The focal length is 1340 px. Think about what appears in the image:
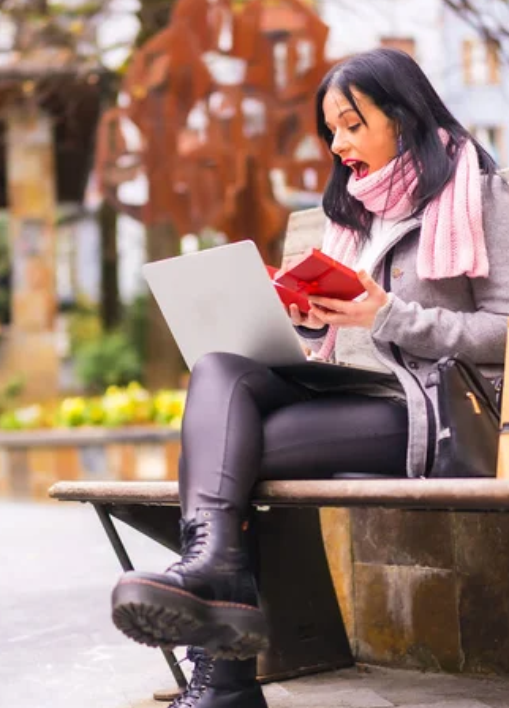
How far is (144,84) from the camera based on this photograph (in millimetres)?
10401

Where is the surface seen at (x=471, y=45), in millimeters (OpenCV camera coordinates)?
(2096, -2981, 12912)

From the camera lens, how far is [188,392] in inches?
112

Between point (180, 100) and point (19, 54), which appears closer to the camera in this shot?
point (180, 100)

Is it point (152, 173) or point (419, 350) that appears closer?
point (419, 350)

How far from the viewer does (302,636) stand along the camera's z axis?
12.4 feet

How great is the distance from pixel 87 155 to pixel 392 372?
57.3 feet

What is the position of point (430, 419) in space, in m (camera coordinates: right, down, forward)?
(0.37, 0.14, 2.80)

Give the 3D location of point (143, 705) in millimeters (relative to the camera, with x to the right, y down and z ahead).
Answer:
(-292, 923, 3507)

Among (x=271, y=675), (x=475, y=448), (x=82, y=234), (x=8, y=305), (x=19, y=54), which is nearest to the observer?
(x=475, y=448)

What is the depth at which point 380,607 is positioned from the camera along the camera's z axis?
3931mm

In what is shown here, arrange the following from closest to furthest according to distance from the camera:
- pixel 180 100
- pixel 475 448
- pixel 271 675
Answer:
1. pixel 475 448
2. pixel 271 675
3. pixel 180 100

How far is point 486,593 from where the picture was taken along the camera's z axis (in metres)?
3.59

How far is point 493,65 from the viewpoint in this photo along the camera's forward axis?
12.1m

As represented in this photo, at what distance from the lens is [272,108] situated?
407 inches

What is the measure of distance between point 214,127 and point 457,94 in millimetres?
17772

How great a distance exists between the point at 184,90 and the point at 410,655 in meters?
7.25

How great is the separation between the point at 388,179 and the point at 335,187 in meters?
0.29

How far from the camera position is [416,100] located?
3.18 metres

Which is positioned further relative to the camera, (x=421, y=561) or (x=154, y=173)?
(x=154, y=173)

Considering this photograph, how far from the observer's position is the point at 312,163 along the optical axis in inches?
409

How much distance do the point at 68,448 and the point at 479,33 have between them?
4956 mm

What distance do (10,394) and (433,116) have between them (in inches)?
469
